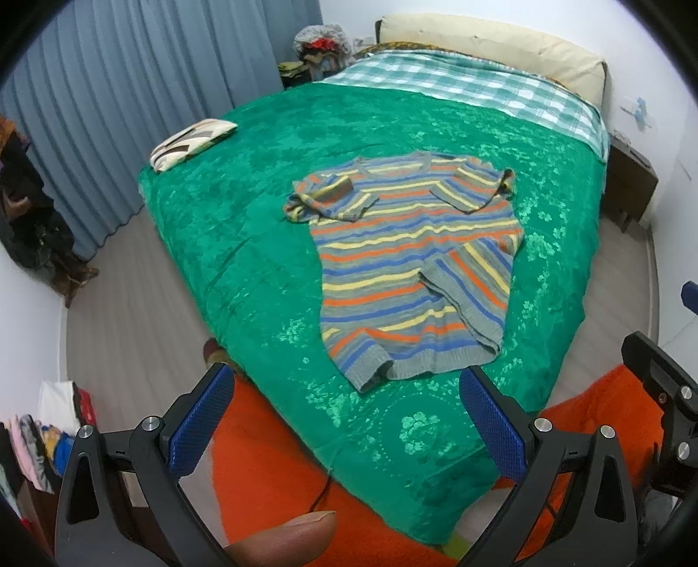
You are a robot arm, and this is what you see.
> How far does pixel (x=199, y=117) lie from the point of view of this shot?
164.1cm
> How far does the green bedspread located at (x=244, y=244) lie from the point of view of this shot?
47.2cm
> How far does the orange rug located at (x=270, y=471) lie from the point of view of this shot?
30.3cm
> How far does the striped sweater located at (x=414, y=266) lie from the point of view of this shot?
38.0cm
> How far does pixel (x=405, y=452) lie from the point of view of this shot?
22.8cm
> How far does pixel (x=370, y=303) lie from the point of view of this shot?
35.5cm
